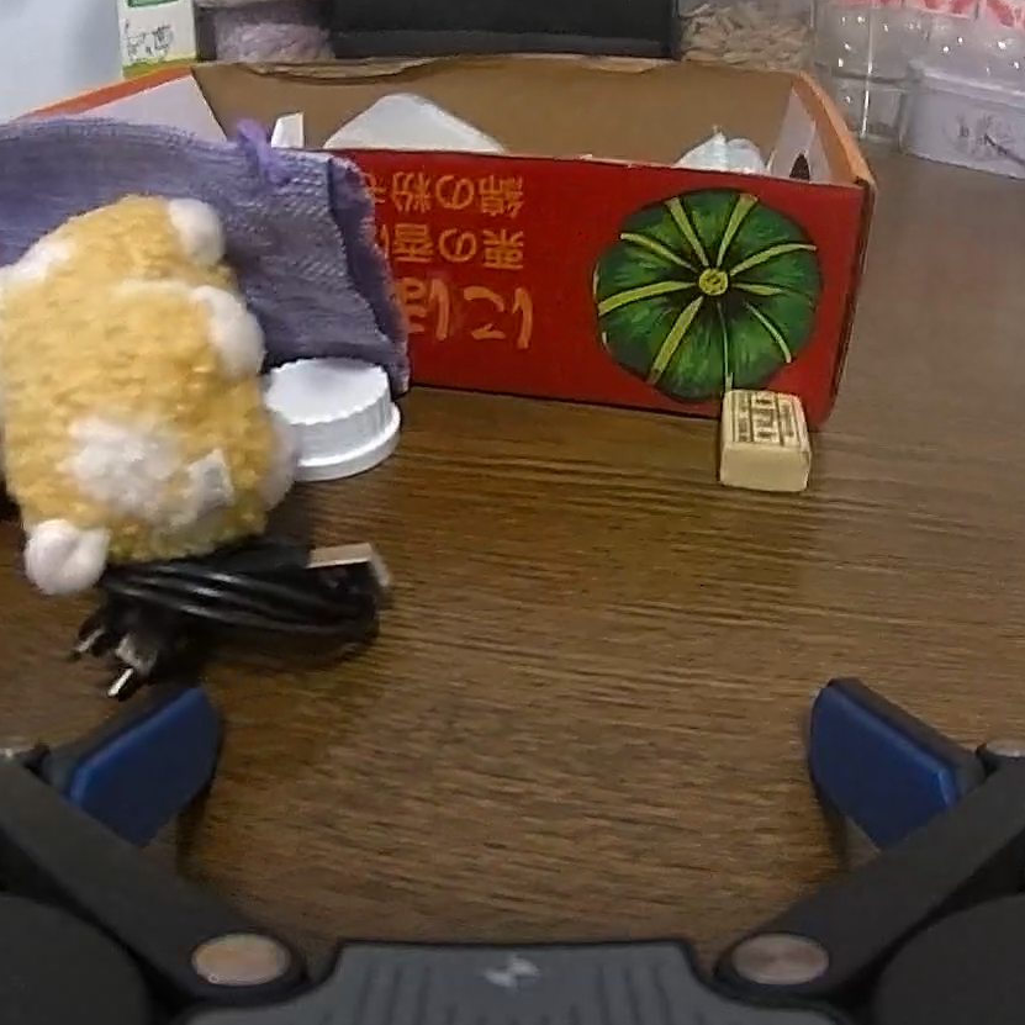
Which is the smaller physical object here, the plush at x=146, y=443 or the small beige block at x=762, y=426?
Answer: the small beige block
Which way does the small beige block at x=762, y=426 have to go in the picture to reach the box at x=571, y=264? Up or down?
Answer: up
The plush stays put; if you carried the small beige block at x=762, y=426 there, would you move it right or left across the image?
Answer: left
To reach the small beige block at x=762, y=426, which way would the white lid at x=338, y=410 need to slide across the image, right or left?
Answer: right
Considering only the image's vertical axis, to reach the plush, which way does the box at x=571, y=264 need to move?
Answer: down
